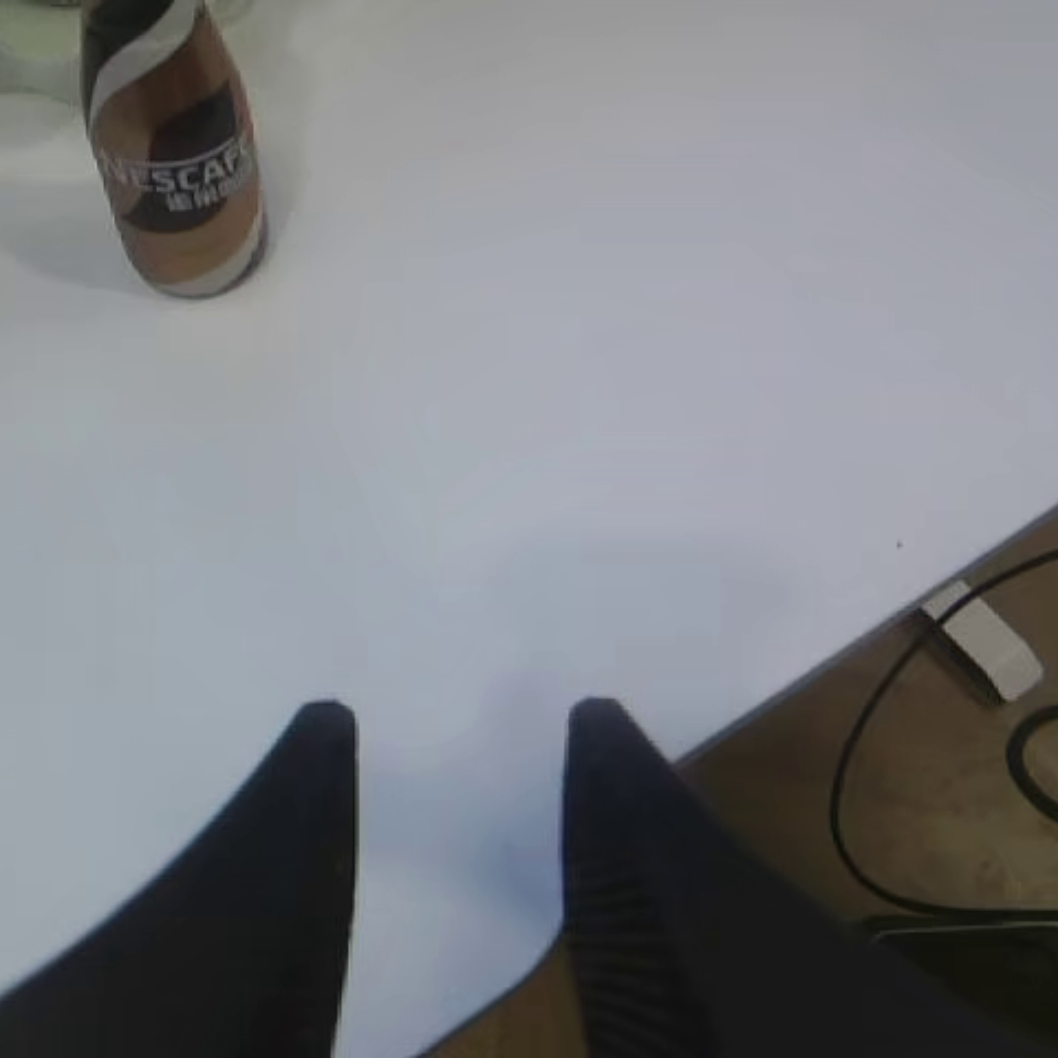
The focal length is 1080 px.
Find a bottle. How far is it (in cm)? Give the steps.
Position in the image: (162, 87)
Edge pixels: (96, 157), (253, 131)
Size in pixels = sqrt((253 - 96)^2 + (157 - 131)^2) = 159 px
Physical size: about 5.6 cm
Distance from the camera = focal length * physical size / size in pixels = 1080 * 5.6 / 159 = 38.0 cm
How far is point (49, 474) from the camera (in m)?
0.394
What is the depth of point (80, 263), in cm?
44.9
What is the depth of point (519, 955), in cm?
30.9
